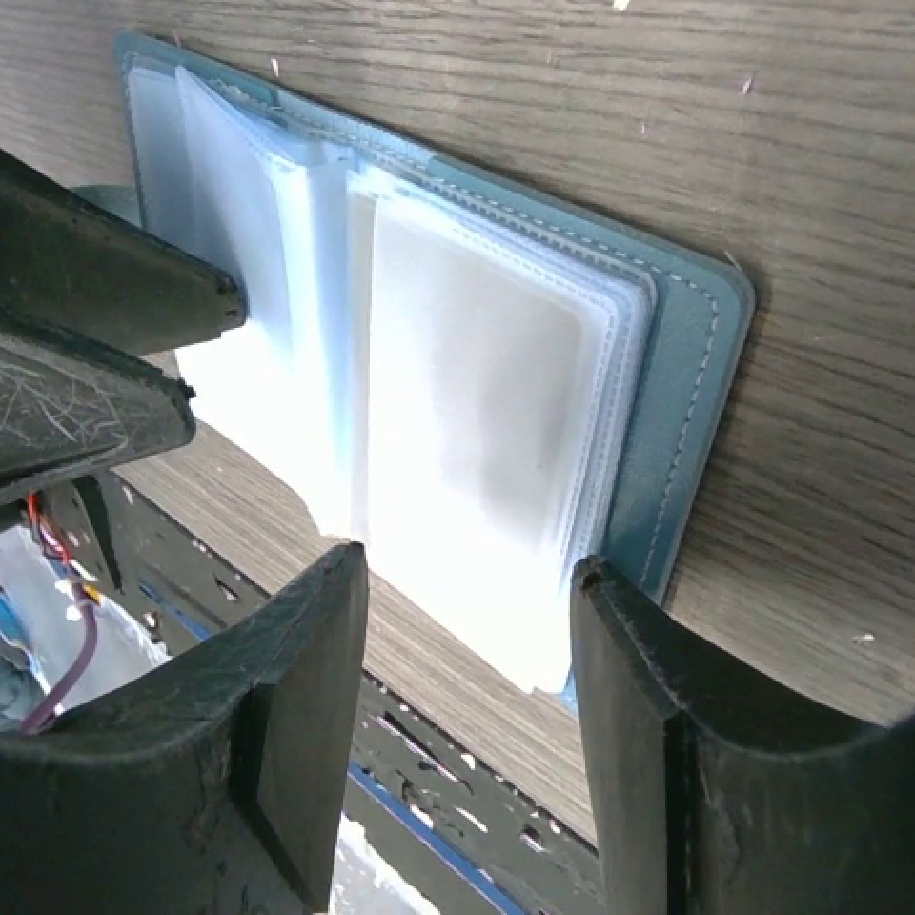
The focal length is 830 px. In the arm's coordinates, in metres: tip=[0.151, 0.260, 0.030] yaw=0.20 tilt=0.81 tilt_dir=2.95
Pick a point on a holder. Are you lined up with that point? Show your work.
Holder: at (485, 382)
Where the gripper would land if lowered straight down: (508, 538)
Error right in the image ≈ -0.005 m
Error up in the image ≈ 0.033 m
Image right, in the arm's axes = (cos(yaw), sin(yaw)) = (cos(0.20), sin(0.20)) = (0.980, 0.199)
Image up, in the arm's axes = (-sin(yaw), cos(yaw)) = (-0.199, 0.980)
Move = error right * image right + error up * image up = -0.005 * (0.980, 0.199) + 0.033 * (-0.199, 0.980) = (-0.011, 0.031) m
Goal = tip + move = (0.151, 0.260) + (-0.011, 0.031) = (0.140, 0.291) m
Distance to move = sqrt((-0.011)^2 + 0.031^2) = 0.033 m
Lined up (within 0.02 m)? 0.033 >= 0.02, so no
